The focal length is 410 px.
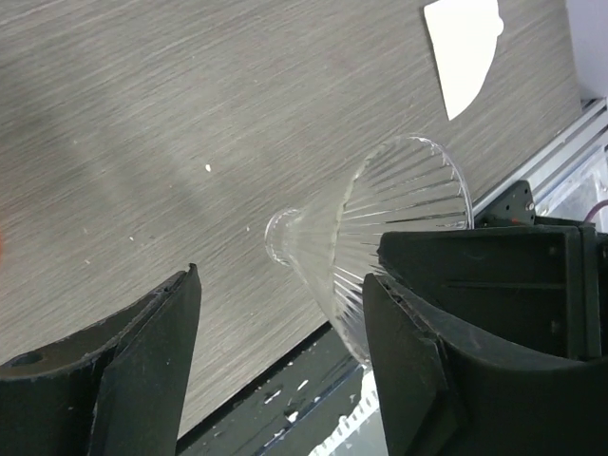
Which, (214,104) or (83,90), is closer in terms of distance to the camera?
(83,90)

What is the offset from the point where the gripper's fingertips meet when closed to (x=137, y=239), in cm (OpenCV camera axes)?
(-12.0, -1.0, 16.2)

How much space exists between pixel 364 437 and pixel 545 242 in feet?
1.248

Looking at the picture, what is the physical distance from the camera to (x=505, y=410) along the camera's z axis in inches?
2.20

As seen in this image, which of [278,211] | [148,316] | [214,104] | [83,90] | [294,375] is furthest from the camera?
[294,375]

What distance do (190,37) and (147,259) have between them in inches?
6.83

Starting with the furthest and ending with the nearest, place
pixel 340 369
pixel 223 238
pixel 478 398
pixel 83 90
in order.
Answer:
pixel 340 369
pixel 223 238
pixel 83 90
pixel 478 398

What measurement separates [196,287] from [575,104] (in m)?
0.631

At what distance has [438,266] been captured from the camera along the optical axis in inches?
7.49

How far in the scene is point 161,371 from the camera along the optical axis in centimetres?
10.0

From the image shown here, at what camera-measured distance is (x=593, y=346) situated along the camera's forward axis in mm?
149

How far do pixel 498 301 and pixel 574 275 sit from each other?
0.030 meters

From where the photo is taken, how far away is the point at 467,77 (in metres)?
0.460

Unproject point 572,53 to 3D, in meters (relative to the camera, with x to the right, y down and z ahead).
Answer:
(0.359, -0.233, 0.555)

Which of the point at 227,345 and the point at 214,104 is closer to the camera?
the point at 214,104

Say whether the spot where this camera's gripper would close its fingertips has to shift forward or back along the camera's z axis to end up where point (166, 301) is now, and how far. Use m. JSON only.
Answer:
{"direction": "back", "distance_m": 0.044}

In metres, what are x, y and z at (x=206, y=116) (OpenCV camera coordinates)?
(-0.077, -0.088, 0.323)

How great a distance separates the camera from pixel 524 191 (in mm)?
532

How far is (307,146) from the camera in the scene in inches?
14.68

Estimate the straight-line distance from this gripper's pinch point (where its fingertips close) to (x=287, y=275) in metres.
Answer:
0.237

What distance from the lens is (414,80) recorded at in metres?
0.425

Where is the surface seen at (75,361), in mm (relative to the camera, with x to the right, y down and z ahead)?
(-38, 22, 66)

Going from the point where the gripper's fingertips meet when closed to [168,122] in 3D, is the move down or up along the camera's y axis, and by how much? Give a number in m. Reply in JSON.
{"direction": "up", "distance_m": 0.099}

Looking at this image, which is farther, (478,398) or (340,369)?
(340,369)

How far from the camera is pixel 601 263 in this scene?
15.3 centimetres

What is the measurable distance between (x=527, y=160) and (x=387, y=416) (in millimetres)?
523

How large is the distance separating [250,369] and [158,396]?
0.297 m
